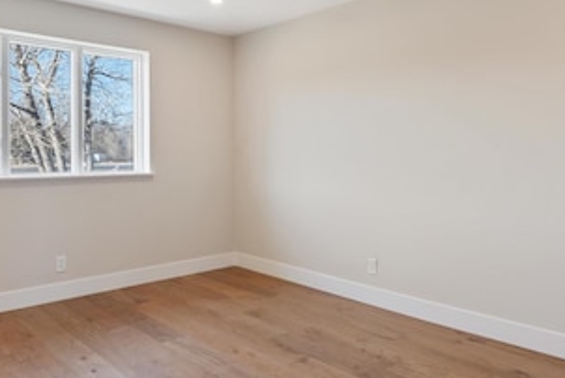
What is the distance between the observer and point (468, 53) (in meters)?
3.38

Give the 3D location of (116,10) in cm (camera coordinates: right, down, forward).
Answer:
(-155, -169, 434)

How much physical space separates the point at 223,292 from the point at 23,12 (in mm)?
2973

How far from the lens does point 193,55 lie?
504 cm

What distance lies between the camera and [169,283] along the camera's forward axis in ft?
15.7

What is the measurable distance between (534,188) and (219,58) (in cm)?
347

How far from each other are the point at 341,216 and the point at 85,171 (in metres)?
2.40

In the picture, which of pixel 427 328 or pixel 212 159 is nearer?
pixel 427 328

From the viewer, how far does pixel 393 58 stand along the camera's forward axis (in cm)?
384

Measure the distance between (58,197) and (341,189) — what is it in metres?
2.49

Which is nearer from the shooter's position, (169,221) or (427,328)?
(427,328)

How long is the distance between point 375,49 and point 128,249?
2.95 m

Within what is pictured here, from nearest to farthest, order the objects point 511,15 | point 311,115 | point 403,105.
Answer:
point 511,15
point 403,105
point 311,115

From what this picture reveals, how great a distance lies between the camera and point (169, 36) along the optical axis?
15.8 ft

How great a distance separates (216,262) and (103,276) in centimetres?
126

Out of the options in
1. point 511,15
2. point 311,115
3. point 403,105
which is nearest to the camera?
point 511,15

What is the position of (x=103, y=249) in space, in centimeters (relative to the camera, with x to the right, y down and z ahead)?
(-166, 54, 450)

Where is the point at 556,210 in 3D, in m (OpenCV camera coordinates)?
(1.73, 0.12, 3.07)

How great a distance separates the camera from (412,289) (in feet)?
12.7

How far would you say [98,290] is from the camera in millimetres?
4444

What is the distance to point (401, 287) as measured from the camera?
393 cm

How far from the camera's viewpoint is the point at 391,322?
3729 mm

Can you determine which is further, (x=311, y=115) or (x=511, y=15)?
(x=311, y=115)
